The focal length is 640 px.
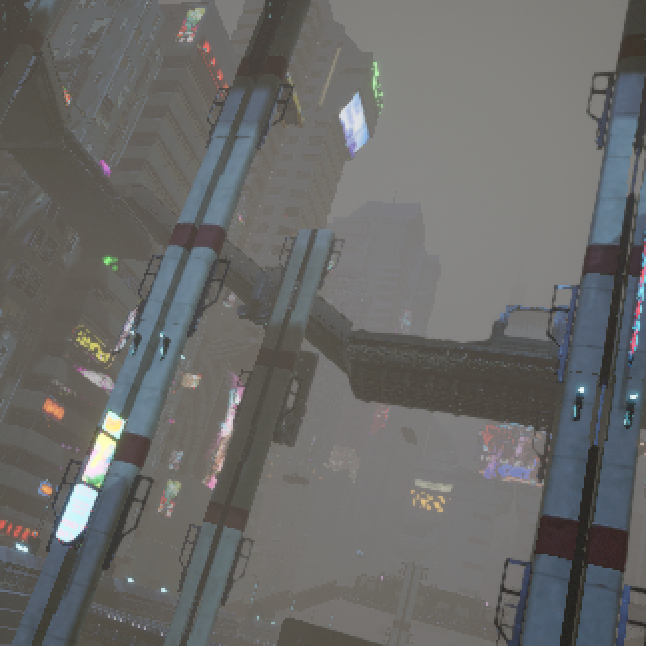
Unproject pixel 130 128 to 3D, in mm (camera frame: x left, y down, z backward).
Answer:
(17576, -16870, -60084)

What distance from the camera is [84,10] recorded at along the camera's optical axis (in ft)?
196

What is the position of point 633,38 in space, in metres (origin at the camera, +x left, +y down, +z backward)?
(-10.92, -9.76, -25.34)

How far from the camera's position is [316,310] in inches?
1488

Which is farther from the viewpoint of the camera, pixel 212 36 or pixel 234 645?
pixel 212 36

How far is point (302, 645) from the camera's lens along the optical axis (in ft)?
127

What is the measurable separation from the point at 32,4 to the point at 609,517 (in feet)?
128

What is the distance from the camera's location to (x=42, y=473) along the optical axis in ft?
157

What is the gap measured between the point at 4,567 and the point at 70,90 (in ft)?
122

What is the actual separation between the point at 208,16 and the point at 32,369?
38010mm

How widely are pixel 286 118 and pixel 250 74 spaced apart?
20.0 metres

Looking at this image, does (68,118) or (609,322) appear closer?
(609,322)

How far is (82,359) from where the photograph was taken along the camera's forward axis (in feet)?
170

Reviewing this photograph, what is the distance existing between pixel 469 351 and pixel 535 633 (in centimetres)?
1886

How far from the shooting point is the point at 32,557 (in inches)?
1391

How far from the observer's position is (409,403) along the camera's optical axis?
120ft

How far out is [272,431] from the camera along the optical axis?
3303 centimetres

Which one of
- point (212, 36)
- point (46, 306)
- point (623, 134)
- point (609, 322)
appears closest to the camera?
point (609, 322)

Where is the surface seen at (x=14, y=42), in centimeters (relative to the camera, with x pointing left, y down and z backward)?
(1670, -1463, -3623)

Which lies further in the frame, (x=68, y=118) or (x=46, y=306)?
(x=46, y=306)

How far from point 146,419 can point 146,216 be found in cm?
2619

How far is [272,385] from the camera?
34199 mm

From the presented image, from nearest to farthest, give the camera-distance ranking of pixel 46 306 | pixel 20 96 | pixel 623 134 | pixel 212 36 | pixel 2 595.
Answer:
pixel 623 134 < pixel 2 595 < pixel 20 96 < pixel 46 306 < pixel 212 36
